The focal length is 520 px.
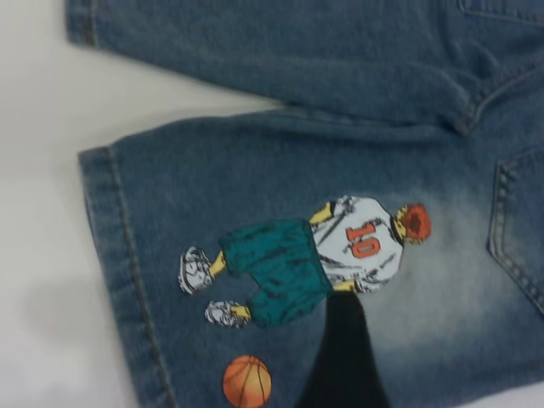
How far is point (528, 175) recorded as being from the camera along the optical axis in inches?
12.76

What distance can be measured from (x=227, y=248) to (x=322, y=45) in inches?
5.39

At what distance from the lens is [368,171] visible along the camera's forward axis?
0.307 meters

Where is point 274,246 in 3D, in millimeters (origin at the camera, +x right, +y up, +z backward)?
(-2, -21, -287)

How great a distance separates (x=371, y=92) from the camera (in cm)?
30.9

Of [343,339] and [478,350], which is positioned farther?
[478,350]

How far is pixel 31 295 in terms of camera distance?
262mm

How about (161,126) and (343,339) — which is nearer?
(343,339)

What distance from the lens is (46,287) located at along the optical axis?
263 mm

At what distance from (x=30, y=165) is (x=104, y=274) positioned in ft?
0.228

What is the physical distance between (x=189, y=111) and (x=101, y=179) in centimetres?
6.1

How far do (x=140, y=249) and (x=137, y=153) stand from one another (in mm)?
51

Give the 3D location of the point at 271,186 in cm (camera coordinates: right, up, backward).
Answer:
(-0.3, 1.3, -29.4)

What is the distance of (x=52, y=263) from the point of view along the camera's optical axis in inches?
10.47

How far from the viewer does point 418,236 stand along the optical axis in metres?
0.306

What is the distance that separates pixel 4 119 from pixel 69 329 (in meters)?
0.115

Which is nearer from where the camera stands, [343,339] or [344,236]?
[343,339]

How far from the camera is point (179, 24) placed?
30.2cm

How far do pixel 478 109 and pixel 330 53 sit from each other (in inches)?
3.80

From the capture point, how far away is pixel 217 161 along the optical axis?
289mm

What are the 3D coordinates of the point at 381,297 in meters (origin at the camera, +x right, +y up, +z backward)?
(0.059, -0.050, -0.296)
